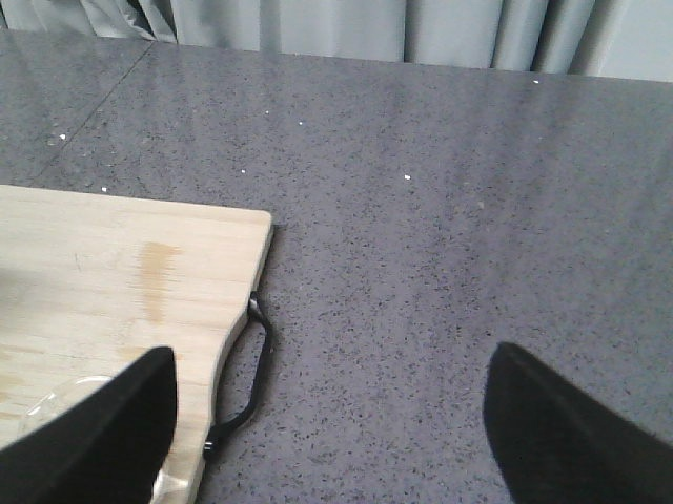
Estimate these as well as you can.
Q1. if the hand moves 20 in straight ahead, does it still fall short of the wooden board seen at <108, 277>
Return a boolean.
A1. false

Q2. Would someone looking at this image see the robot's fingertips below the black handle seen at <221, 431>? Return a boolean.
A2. false

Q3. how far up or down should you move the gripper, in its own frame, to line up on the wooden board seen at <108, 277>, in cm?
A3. down 7.7 cm

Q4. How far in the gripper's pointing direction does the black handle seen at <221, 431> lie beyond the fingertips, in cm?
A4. around 13.0 cm

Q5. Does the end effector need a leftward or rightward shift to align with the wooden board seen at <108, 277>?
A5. left

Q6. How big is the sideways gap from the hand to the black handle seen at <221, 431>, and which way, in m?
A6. left 0.064 m

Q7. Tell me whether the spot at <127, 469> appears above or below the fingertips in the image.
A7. below

